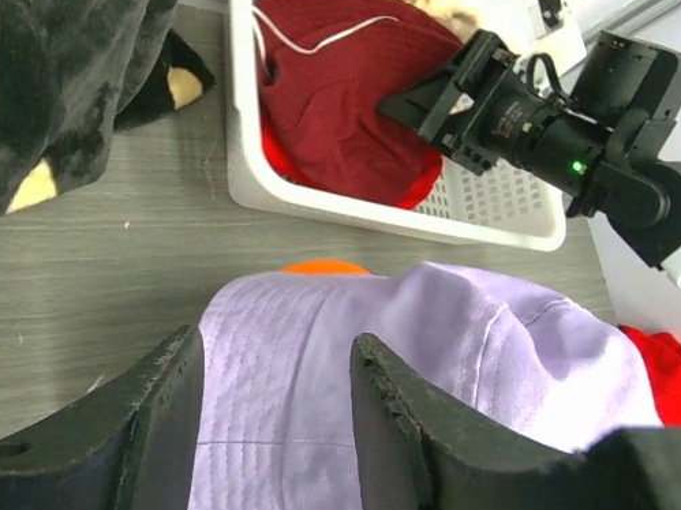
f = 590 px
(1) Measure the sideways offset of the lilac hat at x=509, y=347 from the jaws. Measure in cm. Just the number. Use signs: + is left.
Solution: -7.9
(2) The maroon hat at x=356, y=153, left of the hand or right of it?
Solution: right
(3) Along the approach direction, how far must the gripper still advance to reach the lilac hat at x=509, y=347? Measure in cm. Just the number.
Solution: 2.6
